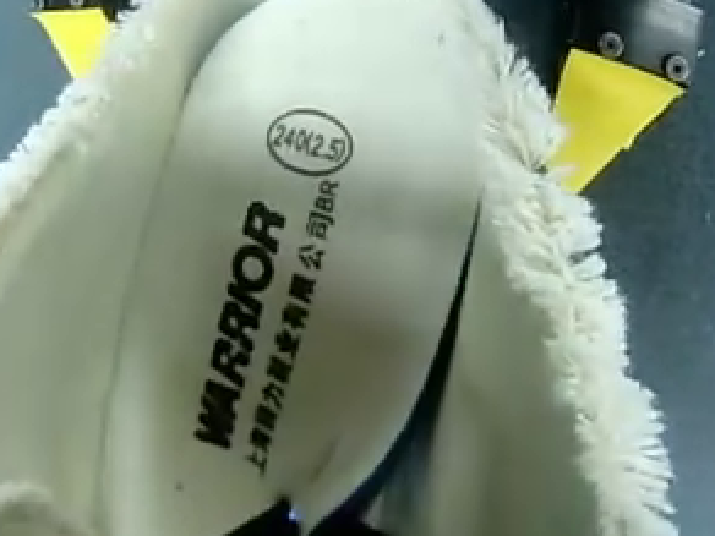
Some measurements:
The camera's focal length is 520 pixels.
The distance between the camera and the point at (677, 268) comes out to 9.6 cm.
In camera coordinates, the point at (302, 346) has a depth of 10.1 cm.
The distance between the lens and the point at (108, 250) is 9.8 cm.
The segment joining the point at (302, 346) and the point at (108, 250) has a length of 4.5 cm.
Measured from the camera, the point at (248, 427) is 10.3 cm away.
The point at (187, 309) is at a depth of 10.4 cm.
Measured in 3D, the distance from the point at (187, 309) to the point at (677, 268) is 10.5 cm.
